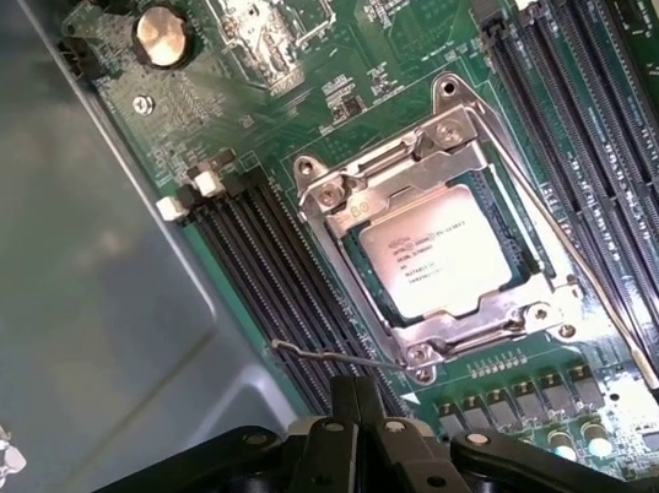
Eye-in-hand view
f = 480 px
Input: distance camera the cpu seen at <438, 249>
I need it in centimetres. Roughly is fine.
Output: 17 centimetres
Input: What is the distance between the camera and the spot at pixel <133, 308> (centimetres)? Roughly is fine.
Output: 17 centimetres
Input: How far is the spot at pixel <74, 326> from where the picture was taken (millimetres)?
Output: 145 millimetres
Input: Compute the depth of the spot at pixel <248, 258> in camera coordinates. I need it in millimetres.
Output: 194 millimetres
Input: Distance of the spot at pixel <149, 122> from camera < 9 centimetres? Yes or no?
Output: no
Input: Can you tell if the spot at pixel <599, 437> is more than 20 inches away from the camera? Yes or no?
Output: no
